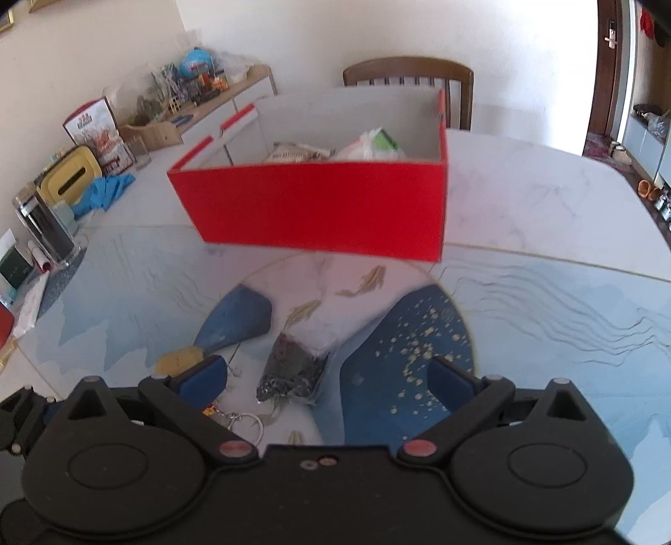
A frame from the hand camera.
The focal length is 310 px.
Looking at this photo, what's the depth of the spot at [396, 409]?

around 0.208 m

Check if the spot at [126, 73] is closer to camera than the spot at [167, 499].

nope

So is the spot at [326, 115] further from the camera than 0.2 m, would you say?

yep

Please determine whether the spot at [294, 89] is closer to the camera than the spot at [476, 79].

nope

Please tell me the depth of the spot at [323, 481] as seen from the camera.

around 0.049 m

